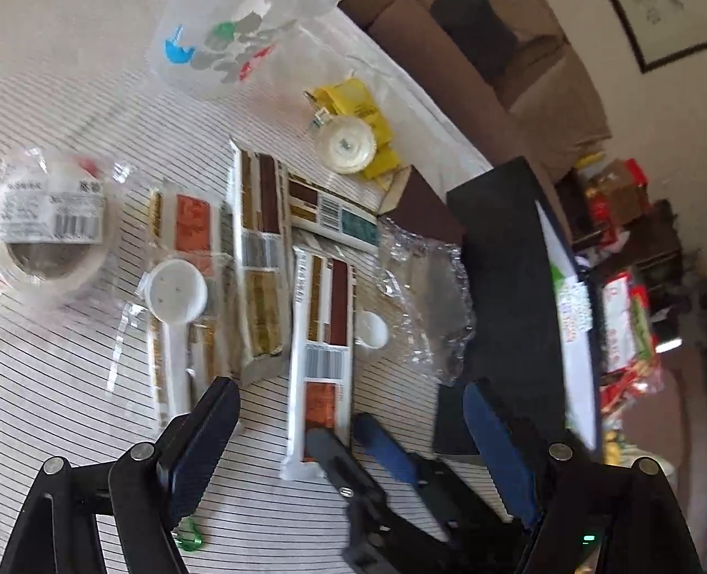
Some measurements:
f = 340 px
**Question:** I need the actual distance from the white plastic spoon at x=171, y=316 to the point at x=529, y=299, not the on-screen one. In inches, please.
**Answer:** 10.5 inches.

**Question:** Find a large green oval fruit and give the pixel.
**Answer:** I can't find the large green oval fruit in this picture.

